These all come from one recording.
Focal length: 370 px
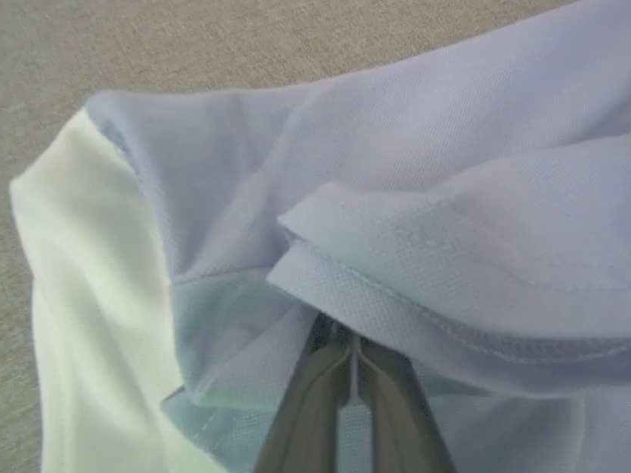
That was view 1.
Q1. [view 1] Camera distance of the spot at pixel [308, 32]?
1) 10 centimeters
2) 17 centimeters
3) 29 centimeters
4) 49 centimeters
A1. 2)

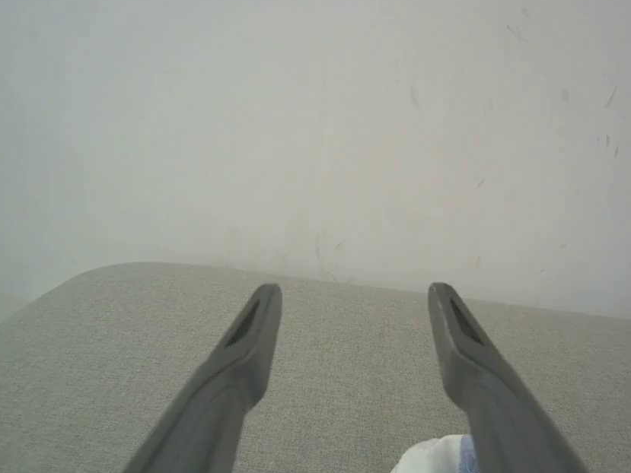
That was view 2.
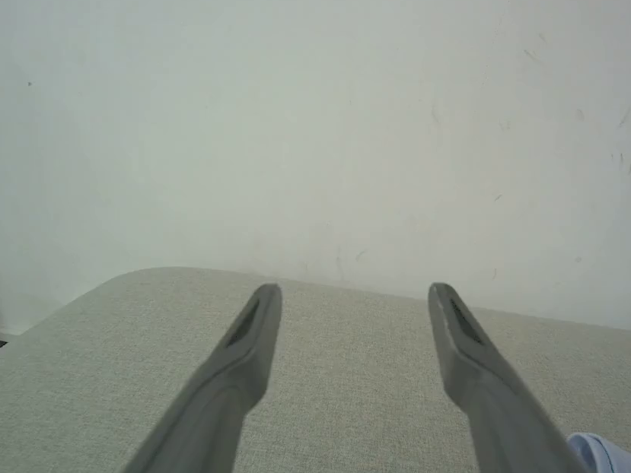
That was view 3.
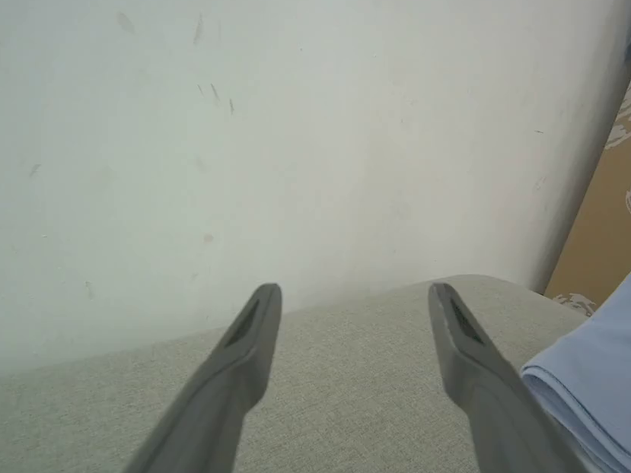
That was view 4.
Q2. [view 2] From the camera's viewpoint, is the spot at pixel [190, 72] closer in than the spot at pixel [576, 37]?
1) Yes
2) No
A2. 2)

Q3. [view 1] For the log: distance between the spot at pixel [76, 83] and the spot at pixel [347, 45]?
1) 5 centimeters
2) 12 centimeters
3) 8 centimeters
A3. 2)

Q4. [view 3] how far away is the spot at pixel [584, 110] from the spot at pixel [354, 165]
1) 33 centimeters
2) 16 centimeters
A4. 1)

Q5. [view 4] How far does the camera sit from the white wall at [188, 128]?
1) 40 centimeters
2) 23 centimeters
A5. 1)

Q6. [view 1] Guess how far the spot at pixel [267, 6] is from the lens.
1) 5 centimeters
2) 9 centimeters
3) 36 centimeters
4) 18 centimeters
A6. 4)

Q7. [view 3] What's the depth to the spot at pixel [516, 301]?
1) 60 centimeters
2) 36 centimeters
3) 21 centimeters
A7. 1)

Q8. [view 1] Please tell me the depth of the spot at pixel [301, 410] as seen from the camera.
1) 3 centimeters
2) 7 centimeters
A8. 2)

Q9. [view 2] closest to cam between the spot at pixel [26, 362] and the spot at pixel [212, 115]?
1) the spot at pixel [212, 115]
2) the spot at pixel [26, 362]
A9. 2)

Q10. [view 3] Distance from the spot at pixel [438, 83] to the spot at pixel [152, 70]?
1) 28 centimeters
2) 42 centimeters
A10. 2)

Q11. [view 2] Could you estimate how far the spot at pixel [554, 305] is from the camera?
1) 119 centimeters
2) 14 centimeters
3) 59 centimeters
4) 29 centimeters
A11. 3)

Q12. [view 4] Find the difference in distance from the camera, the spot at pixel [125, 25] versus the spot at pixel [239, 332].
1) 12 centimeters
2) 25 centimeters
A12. 2)

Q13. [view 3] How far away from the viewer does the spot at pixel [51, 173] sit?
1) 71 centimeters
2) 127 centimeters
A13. 1)

